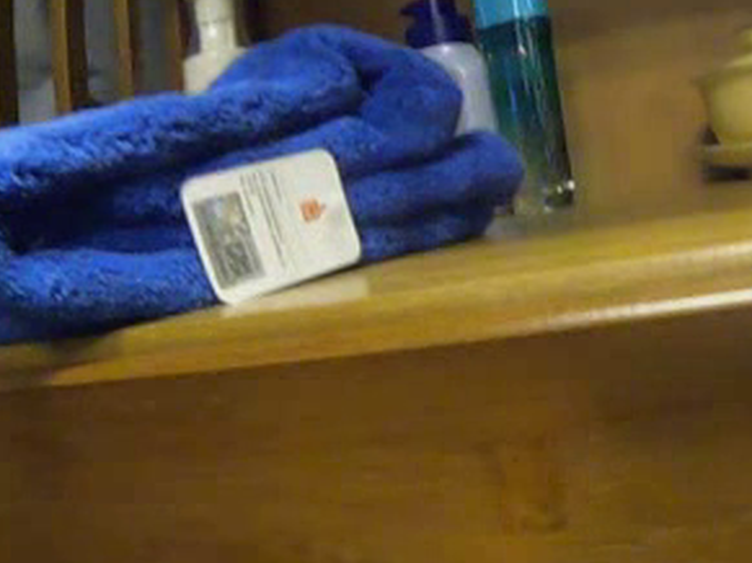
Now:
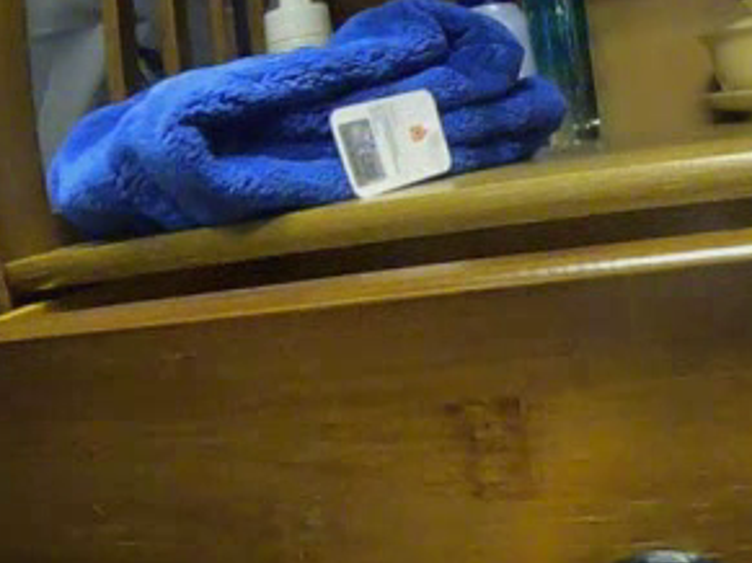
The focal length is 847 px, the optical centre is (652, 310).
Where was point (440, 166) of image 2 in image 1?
[345, 255]
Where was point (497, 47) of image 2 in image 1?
[427, 92]
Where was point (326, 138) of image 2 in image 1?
[176, 221]
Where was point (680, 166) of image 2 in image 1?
[669, 258]
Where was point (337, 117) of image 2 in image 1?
[192, 191]
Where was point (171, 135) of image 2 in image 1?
out of view
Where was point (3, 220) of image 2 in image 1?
out of view
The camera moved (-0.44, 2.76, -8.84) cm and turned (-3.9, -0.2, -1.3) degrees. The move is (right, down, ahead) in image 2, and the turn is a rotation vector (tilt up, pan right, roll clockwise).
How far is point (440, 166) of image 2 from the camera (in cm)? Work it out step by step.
In image 1: (345, 255)
Lens distortion: too large to triangulate
Depth ≈ 33.1 cm
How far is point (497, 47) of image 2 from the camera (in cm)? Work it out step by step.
In image 1: (427, 92)
Lens distortion: too large to triangulate
Depth ≈ 34.9 cm
